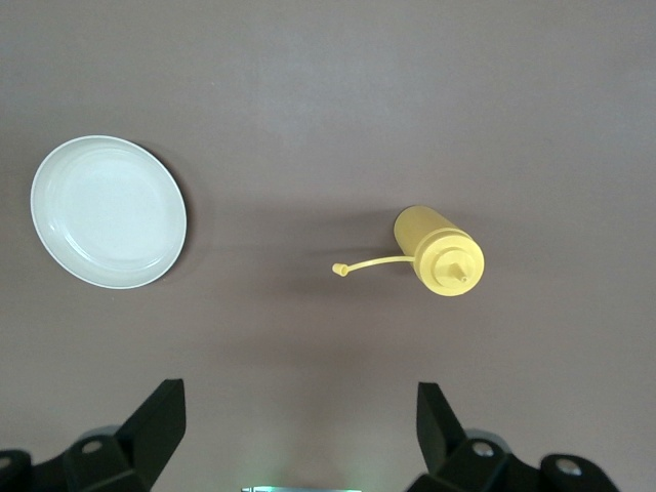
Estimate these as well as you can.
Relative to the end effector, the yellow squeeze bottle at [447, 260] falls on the right.
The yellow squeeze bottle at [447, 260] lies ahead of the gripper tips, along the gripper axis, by 0.201 meters.
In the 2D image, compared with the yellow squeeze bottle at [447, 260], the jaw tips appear lower.
